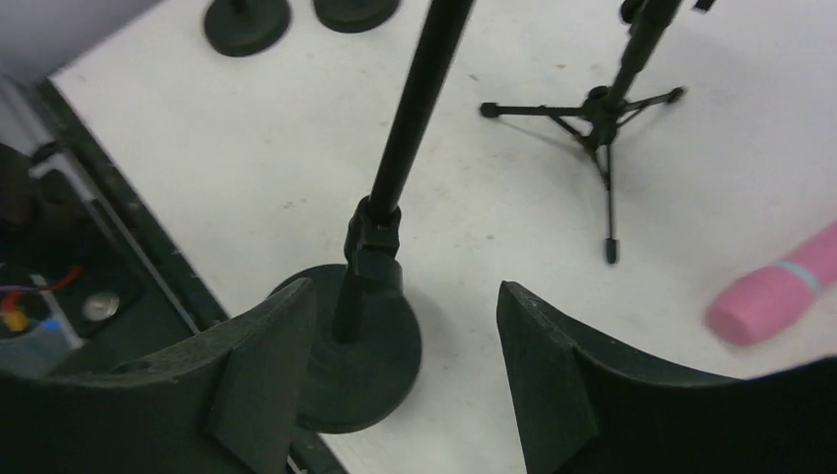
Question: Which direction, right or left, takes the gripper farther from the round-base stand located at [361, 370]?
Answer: right

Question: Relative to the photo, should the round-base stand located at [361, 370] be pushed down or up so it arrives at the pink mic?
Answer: up

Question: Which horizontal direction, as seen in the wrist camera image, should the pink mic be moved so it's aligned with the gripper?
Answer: left

